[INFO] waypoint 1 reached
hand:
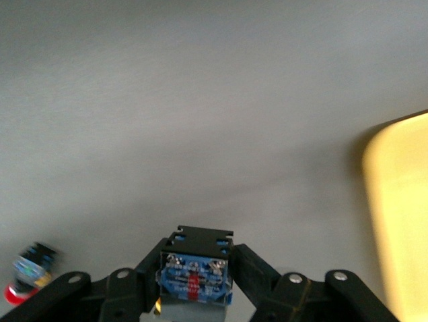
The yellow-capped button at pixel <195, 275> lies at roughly 4.7 in from the camera.
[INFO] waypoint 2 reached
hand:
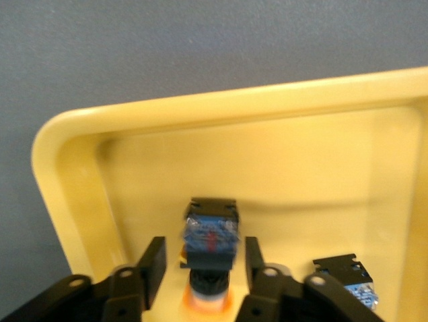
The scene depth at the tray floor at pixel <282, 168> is 7.1 in.
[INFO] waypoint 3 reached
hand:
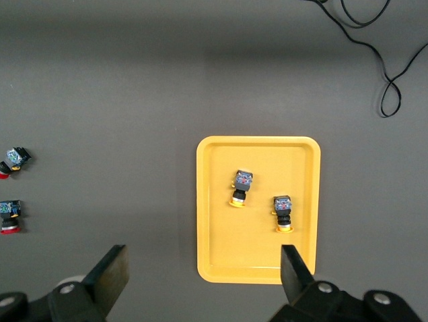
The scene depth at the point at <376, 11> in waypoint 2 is 5.9 in.
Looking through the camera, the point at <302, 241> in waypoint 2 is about 7.8 in away.
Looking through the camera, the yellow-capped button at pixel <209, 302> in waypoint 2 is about 7.1 in away.
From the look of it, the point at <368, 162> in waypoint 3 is 22.6 in from the camera.
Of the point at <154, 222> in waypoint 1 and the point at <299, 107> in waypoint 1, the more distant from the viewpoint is the point at <154, 222> in waypoint 1.
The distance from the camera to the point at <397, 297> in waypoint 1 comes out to 12.0 in.
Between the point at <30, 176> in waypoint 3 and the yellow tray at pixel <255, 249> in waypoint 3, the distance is 22.5 in.
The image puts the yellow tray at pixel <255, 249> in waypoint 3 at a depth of 24.1 in.
